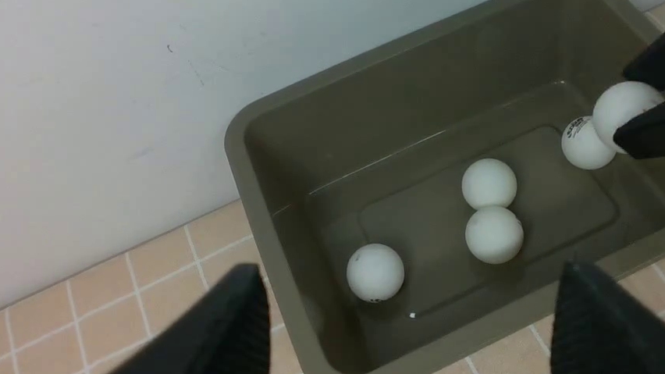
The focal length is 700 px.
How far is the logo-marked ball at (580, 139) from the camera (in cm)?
50.9
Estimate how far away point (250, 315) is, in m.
0.101
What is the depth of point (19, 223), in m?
0.487
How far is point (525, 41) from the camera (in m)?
0.550
